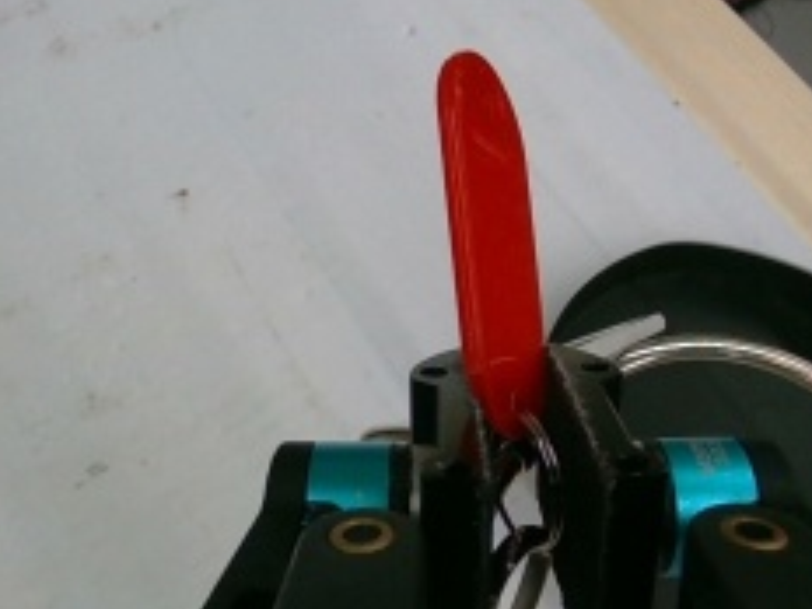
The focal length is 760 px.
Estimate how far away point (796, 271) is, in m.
0.329
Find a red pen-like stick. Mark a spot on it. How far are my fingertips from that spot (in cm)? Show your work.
Where the fingertips would meet: at (489, 428), depth: about 11.2 cm
Red pen-like stick: at (495, 302), depth: about 11.6 cm
Ahead = object depth - fingertip depth = 11.6 - 11.2 = 0.4 cm
Right of the fingertips: about 0.1 cm
Down from the fingertips: about -1.9 cm
Total distance = sqrt(ahead^2 + right^2 + down^2) = sqrt(0.4^2 + 0.1^2 + (-1.9)^2) = 1.9 cm
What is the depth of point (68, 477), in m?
0.342
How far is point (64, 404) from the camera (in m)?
0.353
